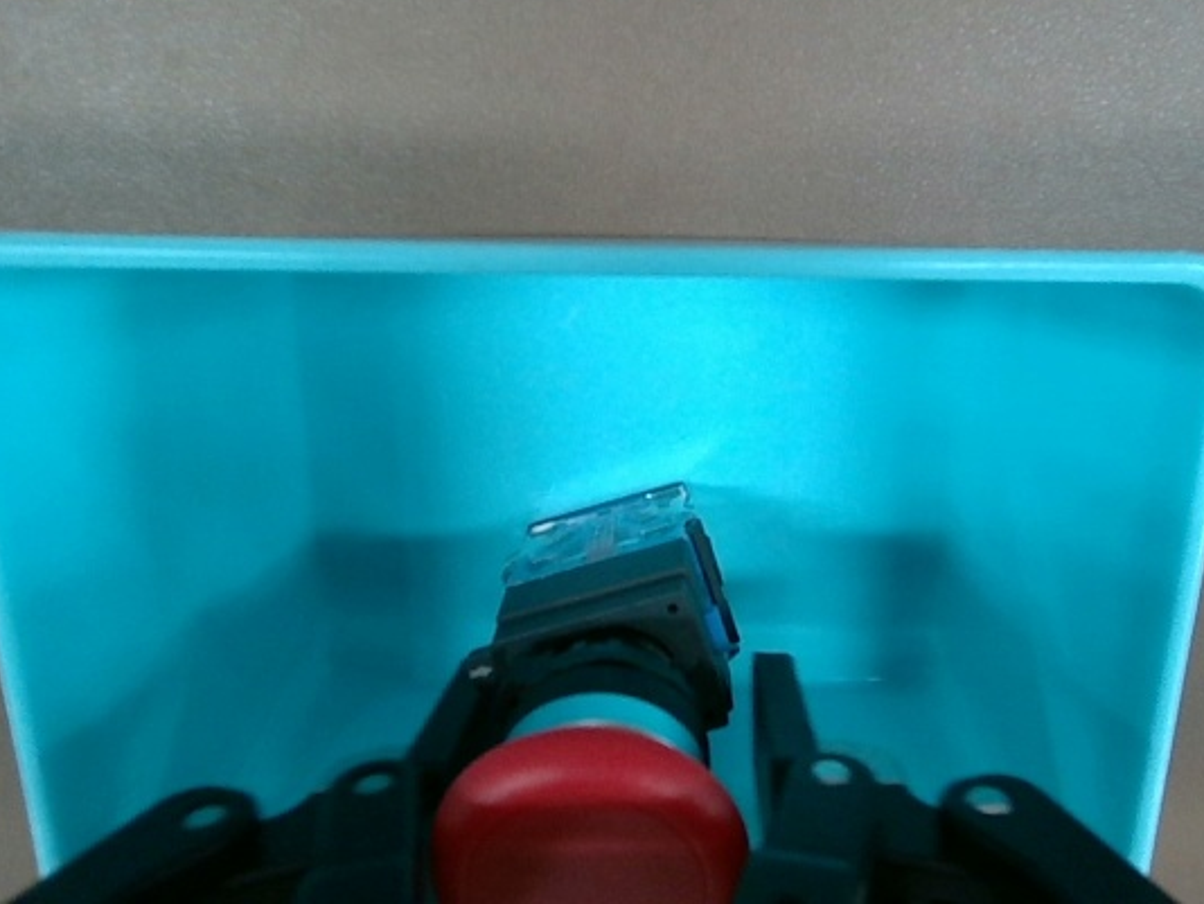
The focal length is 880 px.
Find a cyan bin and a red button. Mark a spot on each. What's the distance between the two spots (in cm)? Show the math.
Cyan bin: pixel (1105, 499), depth ≈ 12.6 cm
Red button: pixel (589, 823), depth ≈ 10.6 cm
Difference across the image ≈ 8.1 cm
Depth difference = 12.6 − 10.6 = 2.0 cm
Straight-line distance = √(difference across the image² + depth difference²) = √(8.1² + 2.0²) = 8.3 cm
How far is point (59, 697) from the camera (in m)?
0.107
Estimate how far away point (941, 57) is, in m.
0.158
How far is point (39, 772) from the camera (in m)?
0.104
